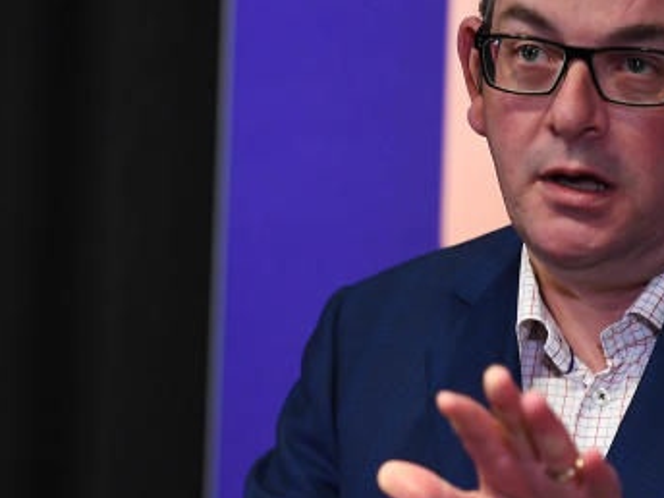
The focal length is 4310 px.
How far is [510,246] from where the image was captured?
16.2ft

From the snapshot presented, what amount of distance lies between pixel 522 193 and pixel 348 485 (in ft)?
1.45

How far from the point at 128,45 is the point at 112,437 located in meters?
0.71

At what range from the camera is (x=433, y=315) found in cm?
490

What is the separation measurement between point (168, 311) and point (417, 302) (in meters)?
2.97

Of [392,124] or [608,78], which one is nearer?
[608,78]

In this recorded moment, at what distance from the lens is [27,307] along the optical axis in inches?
316

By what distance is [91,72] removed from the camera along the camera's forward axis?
8.07m

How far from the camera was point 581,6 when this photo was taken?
446cm

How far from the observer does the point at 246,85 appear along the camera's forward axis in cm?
735

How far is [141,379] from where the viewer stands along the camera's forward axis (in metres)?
7.87

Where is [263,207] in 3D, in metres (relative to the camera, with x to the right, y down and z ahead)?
(-0.12, -0.07, 7.29)

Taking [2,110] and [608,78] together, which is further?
[2,110]

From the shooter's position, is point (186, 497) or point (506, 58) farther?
point (186, 497)

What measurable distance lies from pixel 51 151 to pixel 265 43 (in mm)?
863

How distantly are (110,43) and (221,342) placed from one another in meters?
0.82

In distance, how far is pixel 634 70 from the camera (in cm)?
450

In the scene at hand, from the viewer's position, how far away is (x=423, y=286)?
16.4 feet

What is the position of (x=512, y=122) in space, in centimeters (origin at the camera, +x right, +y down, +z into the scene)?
(19, -13, 452)

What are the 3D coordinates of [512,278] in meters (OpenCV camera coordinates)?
(0.20, 0.03, 4.82)

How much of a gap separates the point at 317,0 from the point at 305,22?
4cm
